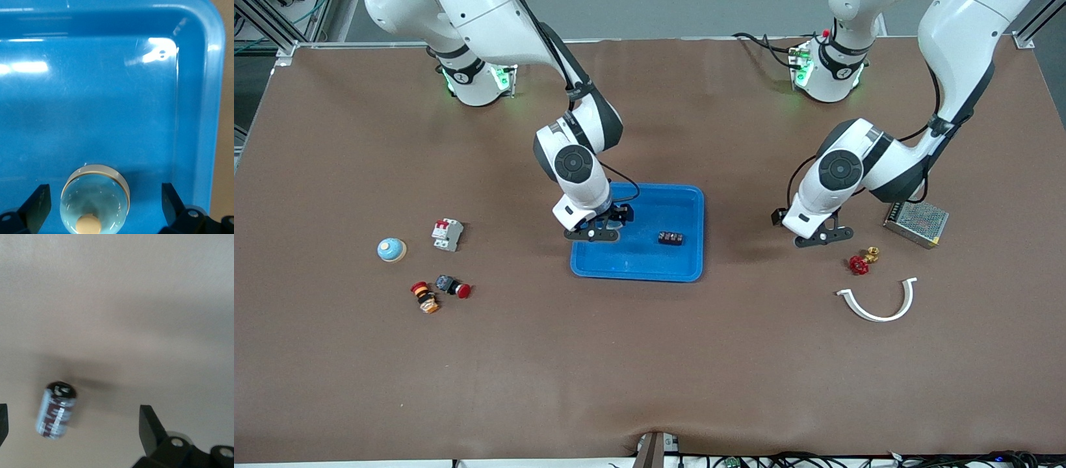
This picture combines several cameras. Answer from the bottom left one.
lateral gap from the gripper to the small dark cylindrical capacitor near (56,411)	left: 0.7 in
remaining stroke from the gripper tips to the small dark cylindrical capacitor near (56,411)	1.4 in
